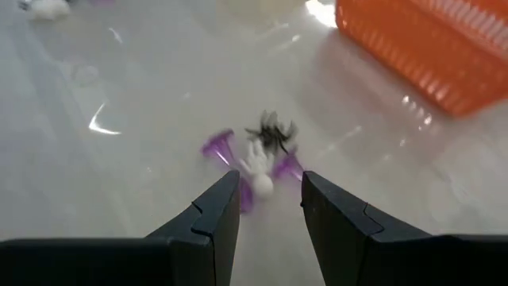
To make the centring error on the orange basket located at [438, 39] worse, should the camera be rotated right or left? Left.
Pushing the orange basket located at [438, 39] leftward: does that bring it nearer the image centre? Yes.
